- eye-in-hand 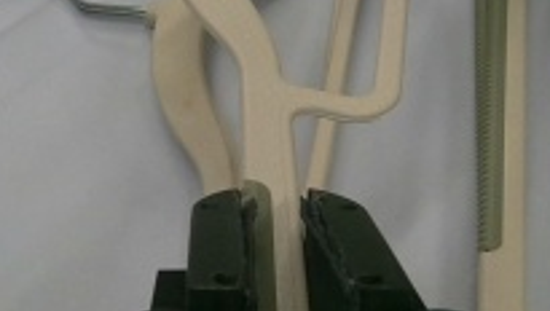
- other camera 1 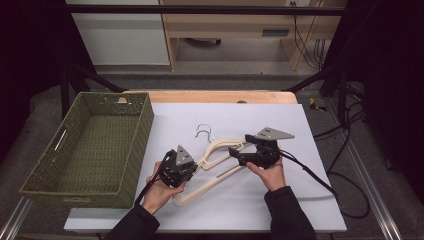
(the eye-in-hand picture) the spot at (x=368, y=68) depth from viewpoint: 21.3 cm
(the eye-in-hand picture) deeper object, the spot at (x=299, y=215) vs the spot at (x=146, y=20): The spot at (x=146, y=20)
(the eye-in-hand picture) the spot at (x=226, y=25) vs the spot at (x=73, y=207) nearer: The spot at (x=226, y=25)
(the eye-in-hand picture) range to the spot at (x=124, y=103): 20.6 cm
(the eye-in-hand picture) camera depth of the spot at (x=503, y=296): 16.4 cm
